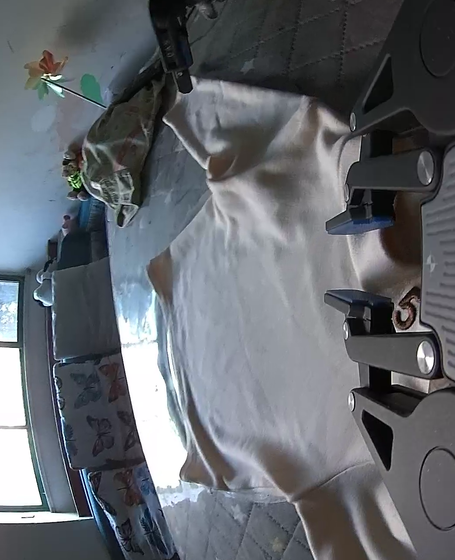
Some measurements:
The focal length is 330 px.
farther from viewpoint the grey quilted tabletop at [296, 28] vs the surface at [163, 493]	the surface at [163, 493]
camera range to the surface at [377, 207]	92 mm
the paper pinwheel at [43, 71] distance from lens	1189 mm
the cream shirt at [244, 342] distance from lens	270 mm
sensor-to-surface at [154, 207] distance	475 mm
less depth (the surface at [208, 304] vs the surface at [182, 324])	the surface at [208, 304]
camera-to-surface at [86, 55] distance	1265 mm
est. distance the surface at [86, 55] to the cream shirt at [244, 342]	1728 mm
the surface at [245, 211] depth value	259 mm
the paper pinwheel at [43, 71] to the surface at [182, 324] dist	1618 mm
